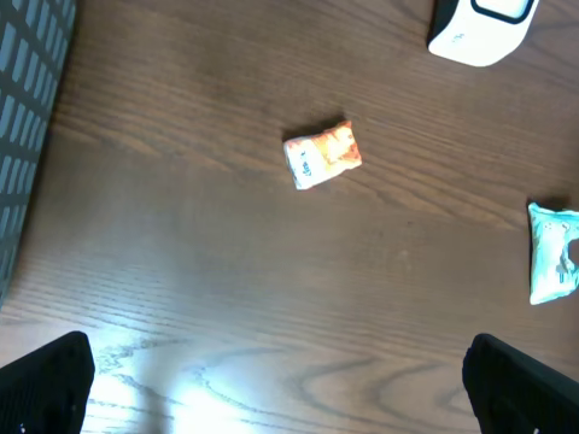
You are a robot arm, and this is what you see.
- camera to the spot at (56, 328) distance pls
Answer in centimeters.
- The depth is 37.3 cm.
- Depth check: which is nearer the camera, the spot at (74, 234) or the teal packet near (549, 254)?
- The spot at (74, 234) is closer to the camera.
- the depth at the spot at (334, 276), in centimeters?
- 44.4 cm or so.
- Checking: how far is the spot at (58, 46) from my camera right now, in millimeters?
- Approximately 308 mm.
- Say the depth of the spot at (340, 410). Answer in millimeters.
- About 449 mm.
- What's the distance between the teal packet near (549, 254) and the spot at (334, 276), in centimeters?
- Just about 29.0 cm.
